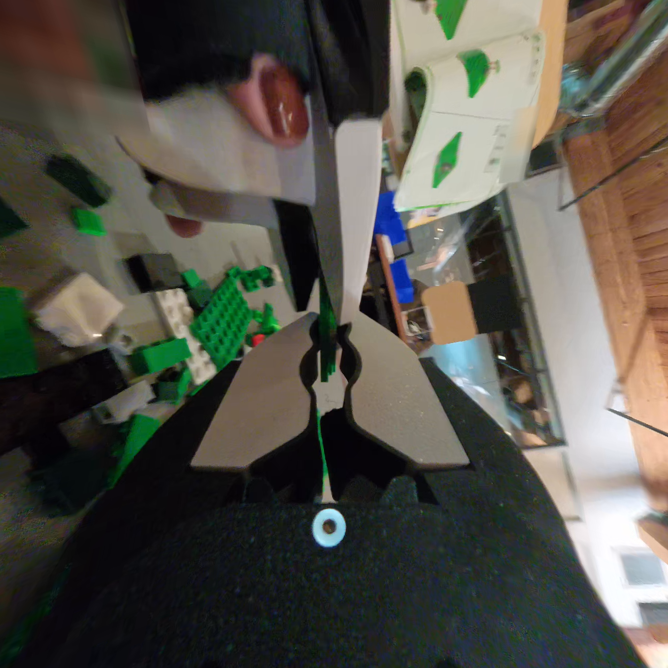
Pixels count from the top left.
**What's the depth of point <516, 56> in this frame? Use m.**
Roughly 0.316 metres

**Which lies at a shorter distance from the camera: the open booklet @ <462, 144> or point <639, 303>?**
The open booklet @ <462, 144>

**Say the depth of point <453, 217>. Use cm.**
Roughly 369.6 centimetres

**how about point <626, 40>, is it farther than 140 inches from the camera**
No

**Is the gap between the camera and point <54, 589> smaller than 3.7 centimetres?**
No

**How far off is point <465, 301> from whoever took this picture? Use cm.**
Roughly 155.2 centimetres

